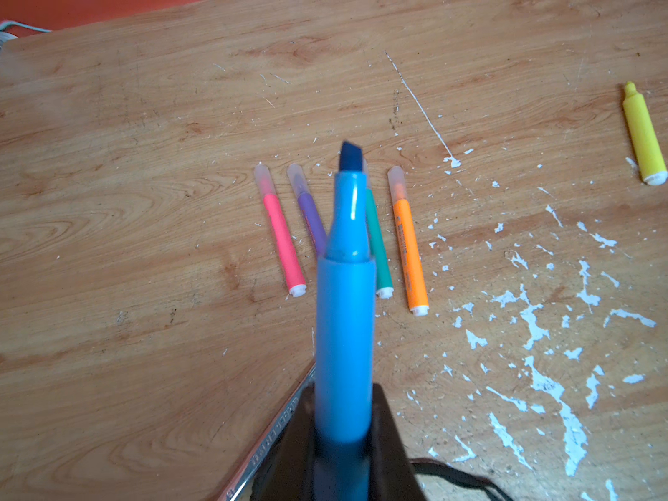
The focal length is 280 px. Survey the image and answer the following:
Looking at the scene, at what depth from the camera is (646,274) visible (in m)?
0.235

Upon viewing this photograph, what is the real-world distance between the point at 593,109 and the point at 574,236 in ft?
0.505

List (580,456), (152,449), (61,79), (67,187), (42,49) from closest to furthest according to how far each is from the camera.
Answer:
(580,456), (152,449), (67,187), (61,79), (42,49)

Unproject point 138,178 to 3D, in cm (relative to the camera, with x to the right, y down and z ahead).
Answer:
(-21.6, -7.5, 31.0)

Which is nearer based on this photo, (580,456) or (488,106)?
(580,456)

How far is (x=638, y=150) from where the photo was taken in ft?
0.880

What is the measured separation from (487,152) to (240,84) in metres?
0.301

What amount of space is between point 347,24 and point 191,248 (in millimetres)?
342

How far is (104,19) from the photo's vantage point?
43.1 centimetres

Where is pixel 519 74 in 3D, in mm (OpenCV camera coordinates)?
(217, -193, 322)

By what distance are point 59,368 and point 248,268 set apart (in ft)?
0.573

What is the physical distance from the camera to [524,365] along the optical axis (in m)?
0.219

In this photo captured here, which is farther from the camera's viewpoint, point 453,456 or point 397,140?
point 397,140

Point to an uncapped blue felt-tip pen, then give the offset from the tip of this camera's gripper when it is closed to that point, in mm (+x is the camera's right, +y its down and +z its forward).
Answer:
(344, 303), offset (3, -36, -29)

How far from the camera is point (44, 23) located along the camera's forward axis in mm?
426

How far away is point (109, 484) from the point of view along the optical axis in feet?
0.699

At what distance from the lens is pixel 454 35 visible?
0.353m

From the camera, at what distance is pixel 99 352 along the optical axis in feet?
0.809
